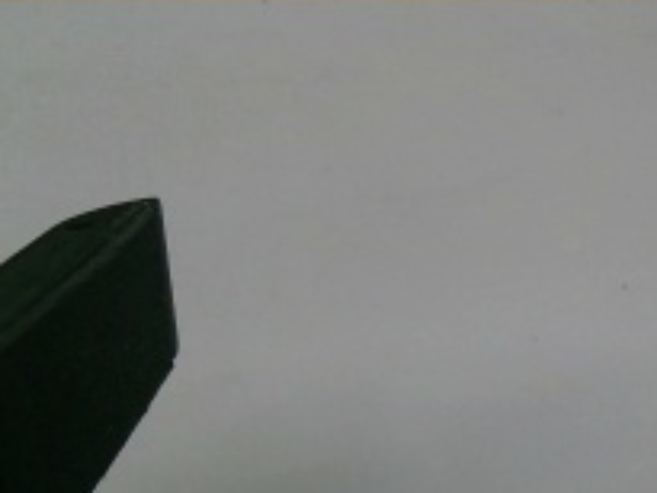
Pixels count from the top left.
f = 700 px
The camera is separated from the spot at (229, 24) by 34.4 cm.
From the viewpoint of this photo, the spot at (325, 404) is 20.5 cm away.
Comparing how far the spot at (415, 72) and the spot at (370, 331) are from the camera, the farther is the spot at (415, 72).
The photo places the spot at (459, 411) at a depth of 20.6 cm.
